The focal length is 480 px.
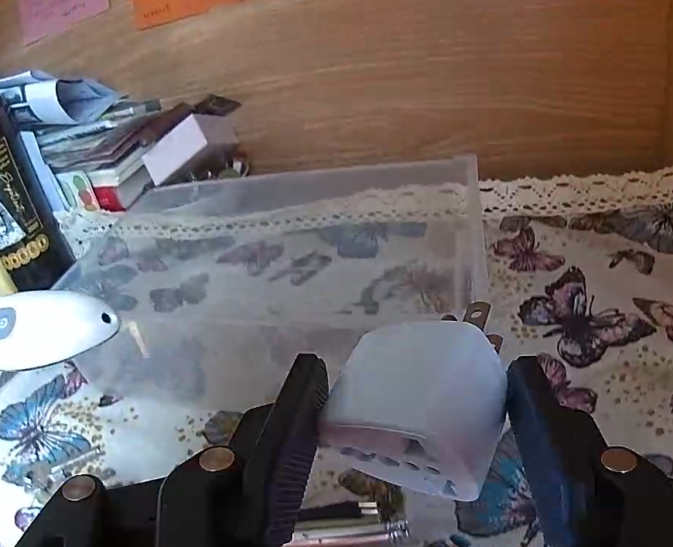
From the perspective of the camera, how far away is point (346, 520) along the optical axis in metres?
0.180

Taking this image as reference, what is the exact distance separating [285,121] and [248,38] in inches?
3.61

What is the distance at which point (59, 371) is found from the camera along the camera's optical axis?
1.023ft

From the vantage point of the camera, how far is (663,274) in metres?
0.263

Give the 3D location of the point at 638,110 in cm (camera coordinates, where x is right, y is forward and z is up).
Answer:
(27.9, 36.3, 15.4)

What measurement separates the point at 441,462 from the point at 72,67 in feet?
1.872

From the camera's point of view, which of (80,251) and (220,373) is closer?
(220,373)

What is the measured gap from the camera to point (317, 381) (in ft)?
0.345

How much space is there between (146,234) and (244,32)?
0.208m

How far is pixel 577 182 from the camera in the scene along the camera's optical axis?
0.348 meters

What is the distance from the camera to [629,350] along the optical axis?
22.3cm

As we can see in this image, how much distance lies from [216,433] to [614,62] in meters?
0.429

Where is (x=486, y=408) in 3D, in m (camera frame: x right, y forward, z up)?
(0.031, 0.095, -0.029)

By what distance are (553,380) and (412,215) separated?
0.201 metres

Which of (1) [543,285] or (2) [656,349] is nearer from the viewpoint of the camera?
(2) [656,349]

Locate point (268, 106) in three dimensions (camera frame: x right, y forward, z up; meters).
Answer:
(-0.071, 0.450, 0.163)

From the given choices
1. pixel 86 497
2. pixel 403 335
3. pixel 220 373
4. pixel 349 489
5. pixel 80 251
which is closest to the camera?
pixel 86 497

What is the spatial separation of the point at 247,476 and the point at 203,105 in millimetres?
406

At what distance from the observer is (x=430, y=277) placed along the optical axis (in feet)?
1.056

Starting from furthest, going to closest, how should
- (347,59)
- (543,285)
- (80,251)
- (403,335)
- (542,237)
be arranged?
(80,251) → (347,59) → (542,237) → (543,285) → (403,335)

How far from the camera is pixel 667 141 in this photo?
35.7 cm

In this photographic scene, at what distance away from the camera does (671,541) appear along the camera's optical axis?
46 millimetres

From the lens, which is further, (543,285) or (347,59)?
(347,59)
